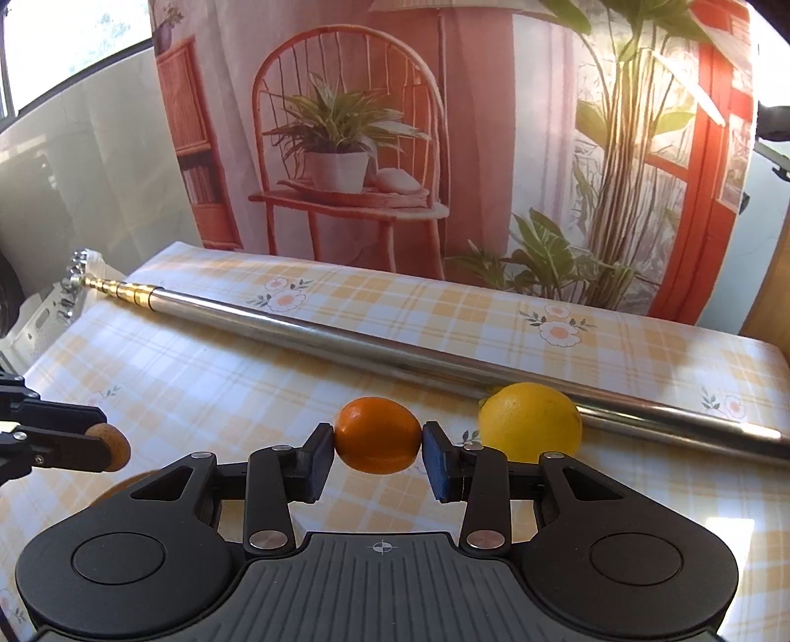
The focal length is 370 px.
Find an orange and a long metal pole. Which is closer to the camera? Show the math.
Orange: at (376, 433), depth ≈ 13.5 cm
Long metal pole: at (607, 411), depth ≈ 20.5 cm
Depths: 13.5 < 20.5
Closer to the camera: orange
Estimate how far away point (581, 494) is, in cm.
7.4
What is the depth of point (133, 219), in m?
1.034
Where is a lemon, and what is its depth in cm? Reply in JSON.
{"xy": [528, 420], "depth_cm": 18.2}
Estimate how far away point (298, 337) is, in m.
0.291
